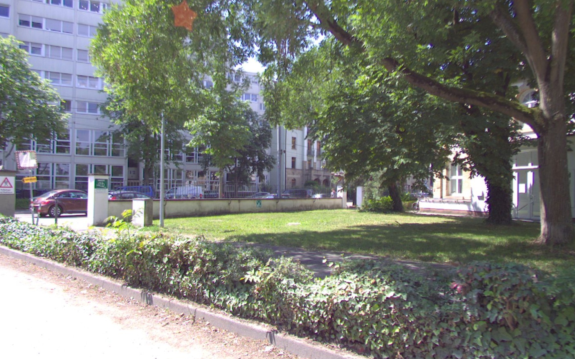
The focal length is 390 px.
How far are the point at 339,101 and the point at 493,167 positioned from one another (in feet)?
17.5

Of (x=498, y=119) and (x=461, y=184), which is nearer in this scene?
(x=498, y=119)

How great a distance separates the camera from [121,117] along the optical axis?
117 ft

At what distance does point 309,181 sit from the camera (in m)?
69.2

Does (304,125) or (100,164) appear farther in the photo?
(100,164)

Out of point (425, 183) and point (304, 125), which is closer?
point (425, 183)

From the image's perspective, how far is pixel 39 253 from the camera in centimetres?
699

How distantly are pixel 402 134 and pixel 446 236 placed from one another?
358 centimetres

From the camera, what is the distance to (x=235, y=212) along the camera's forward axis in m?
19.6

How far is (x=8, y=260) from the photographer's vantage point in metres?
7.38

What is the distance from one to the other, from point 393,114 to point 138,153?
3410 centimetres

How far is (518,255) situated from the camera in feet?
23.3

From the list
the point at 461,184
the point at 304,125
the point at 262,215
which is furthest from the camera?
the point at 461,184

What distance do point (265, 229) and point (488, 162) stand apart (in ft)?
23.1

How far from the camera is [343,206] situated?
93.4 feet

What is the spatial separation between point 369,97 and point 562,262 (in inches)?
301

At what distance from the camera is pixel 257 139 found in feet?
159

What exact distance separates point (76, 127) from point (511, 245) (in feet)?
144

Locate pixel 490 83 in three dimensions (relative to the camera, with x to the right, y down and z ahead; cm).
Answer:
(652, -302, 1290)

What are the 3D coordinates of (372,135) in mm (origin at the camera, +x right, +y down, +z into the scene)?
(2573, -1304, 12008)

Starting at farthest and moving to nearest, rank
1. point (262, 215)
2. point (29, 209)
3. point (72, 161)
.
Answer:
1. point (72, 161)
2. point (262, 215)
3. point (29, 209)

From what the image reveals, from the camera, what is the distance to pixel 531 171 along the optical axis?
62.8 ft

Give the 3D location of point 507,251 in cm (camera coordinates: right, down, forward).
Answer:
(404, 129, 739)
